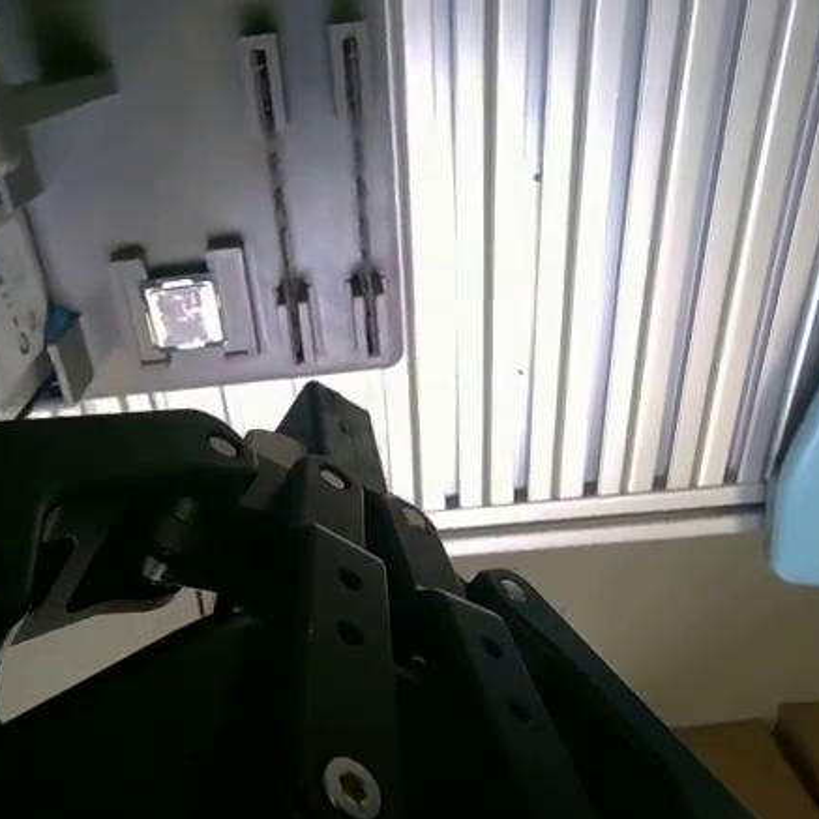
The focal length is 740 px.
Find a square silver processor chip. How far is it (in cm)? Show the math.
Location: (180, 304)
Edge pixels: (178, 277), (189, 349)
Size in pixels = √((189 − 178)² + (349 − 277)²) = 73 px
Actual size ≈ 3.6 cm
Distance = focal length × actual size / size in pixels = 740 × 3.6 / 73 = 36.5 cm
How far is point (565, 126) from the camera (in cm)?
32.8
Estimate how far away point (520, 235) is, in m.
0.35
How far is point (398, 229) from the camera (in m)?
0.35
